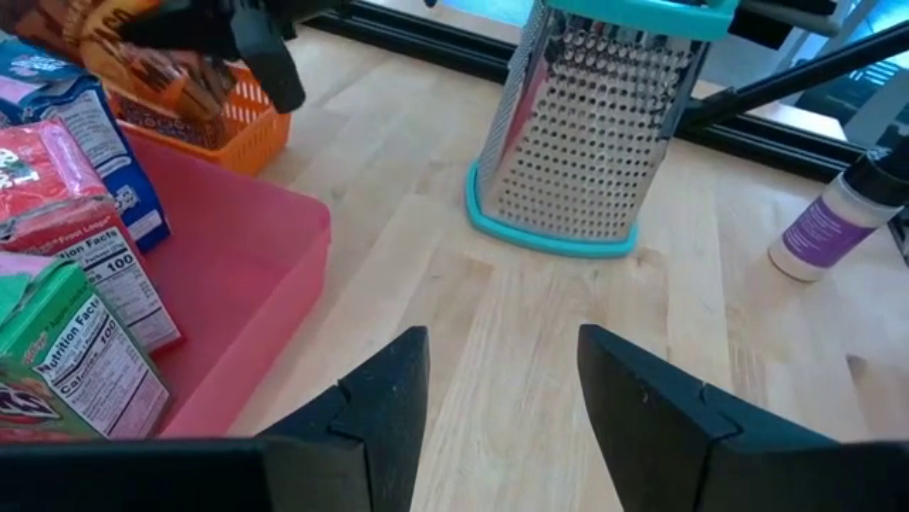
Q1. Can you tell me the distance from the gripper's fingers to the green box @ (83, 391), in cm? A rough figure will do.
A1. 18 cm

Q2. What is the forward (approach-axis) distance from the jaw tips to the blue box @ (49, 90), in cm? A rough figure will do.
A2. 15 cm

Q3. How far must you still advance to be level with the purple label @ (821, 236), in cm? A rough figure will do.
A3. 26 cm

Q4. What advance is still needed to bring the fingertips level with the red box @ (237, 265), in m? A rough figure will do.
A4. 0.21 m

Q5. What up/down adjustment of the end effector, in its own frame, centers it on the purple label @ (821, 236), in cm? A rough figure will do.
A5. down by 5 cm

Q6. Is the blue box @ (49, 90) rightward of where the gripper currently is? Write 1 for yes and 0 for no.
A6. 0

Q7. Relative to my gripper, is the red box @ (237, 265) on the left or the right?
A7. left

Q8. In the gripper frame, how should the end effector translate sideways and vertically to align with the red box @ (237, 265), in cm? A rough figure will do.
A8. left by 17 cm, then down by 6 cm

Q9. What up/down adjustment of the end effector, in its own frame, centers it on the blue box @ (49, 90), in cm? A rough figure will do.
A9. up by 6 cm

